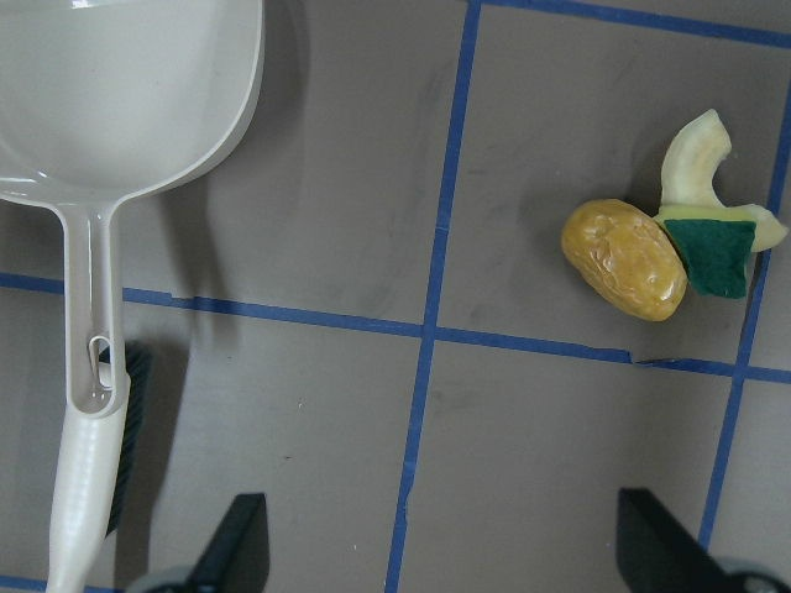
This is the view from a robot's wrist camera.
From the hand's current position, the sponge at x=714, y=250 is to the right.
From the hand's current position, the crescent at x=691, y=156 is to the right.
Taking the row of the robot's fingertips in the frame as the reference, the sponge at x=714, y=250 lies above it.
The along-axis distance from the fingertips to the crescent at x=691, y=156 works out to 23.8cm.
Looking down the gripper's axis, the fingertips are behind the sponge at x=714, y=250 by 21.4cm.
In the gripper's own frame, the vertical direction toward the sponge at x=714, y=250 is up.
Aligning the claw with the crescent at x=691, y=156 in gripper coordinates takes 18.2cm to the right and 12.9cm up.
